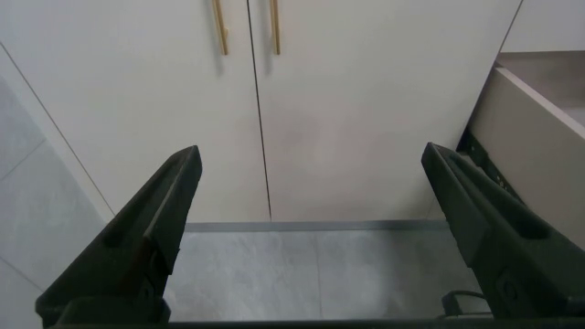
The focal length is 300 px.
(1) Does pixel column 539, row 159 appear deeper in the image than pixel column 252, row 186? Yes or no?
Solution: no
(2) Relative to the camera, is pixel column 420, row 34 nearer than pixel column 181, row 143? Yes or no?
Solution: yes
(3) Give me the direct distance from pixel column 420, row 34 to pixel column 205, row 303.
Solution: 0.717 m
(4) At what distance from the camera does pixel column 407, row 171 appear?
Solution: 0.644 m
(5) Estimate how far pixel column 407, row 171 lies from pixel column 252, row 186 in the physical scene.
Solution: 0.338 m
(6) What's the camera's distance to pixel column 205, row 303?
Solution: 0.725 m
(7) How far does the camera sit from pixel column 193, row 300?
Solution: 0.732 m
